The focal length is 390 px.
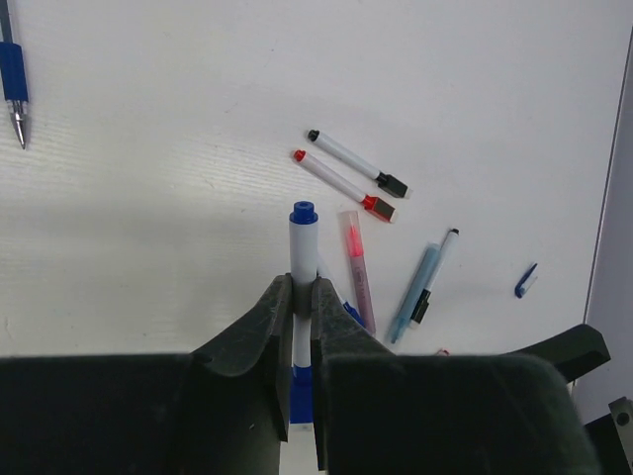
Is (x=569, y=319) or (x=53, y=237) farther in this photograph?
(x=569, y=319)

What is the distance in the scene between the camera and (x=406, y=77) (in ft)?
1.138

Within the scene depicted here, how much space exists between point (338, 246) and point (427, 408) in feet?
0.984

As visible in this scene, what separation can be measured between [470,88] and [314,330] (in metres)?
0.379

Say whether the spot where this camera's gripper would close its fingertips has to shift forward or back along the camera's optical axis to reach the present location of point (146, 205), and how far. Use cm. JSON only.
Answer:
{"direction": "forward", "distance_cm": 10.2}

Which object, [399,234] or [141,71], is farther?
[399,234]

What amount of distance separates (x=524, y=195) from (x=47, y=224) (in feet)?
1.532

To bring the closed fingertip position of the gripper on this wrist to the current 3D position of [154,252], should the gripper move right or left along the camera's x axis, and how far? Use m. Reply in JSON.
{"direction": "left", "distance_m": 0.104}

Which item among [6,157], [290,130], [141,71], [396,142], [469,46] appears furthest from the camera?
[469,46]

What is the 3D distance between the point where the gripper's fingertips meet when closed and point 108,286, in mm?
161

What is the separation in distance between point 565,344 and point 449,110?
10.08 inches

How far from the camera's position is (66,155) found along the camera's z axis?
227 millimetres

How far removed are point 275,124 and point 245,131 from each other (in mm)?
24

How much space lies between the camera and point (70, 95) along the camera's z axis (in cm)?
22.4

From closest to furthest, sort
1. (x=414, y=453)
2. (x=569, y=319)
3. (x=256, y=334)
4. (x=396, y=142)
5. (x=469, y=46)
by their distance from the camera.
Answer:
(x=414, y=453), (x=256, y=334), (x=396, y=142), (x=469, y=46), (x=569, y=319)

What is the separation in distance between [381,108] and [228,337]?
29.5 cm

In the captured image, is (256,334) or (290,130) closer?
(256,334)

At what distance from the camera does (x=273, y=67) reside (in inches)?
11.19

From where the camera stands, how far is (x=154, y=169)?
0.825 ft

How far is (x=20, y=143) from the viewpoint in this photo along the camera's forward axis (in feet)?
0.706

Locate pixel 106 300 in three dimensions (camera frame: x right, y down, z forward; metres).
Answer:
(-0.136, 0.037, 0.246)

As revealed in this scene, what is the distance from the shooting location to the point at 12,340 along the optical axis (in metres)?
0.223

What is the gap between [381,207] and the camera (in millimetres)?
336

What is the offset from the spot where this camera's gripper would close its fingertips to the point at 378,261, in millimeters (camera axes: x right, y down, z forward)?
(60, 1, 206)

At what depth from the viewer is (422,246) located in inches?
14.99

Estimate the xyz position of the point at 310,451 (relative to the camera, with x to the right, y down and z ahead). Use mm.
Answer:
(-8, 185, 340)

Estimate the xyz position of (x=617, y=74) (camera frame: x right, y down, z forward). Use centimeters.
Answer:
(41.6, -23.4, 53.4)
